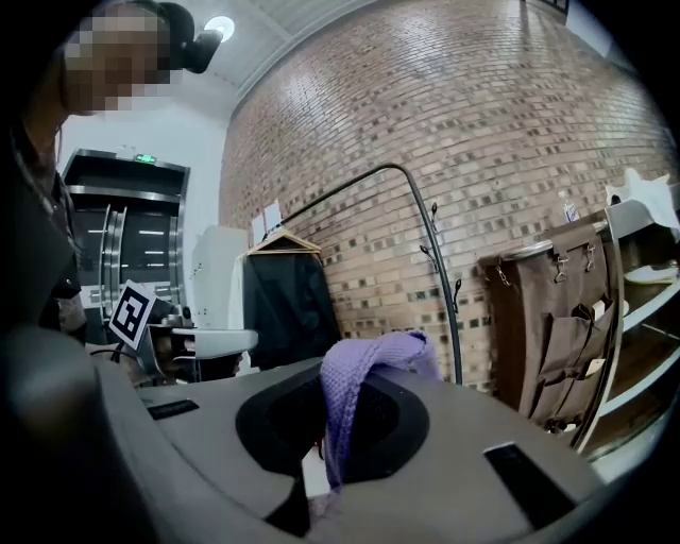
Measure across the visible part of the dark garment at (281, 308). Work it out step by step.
True size ≈ 47.5 cm
Edge pixels: (245, 314), (330, 300)
Size in pixels = √((330 − 245)² + (314 − 300)²) = 86 px
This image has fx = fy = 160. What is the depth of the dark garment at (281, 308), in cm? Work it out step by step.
Distance from the camera = focal length × true size ÷ size in pixels = 160 × 47.5 ÷ 86 = 88.4 cm
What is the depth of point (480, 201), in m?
0.585
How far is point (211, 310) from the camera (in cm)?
120.1
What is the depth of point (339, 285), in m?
1.002
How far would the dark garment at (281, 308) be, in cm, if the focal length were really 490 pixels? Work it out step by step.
Distance from the camera = focal length × true size ÷ size in pixels = 490 × 47.5 ÷ 86 = 270.6 cm
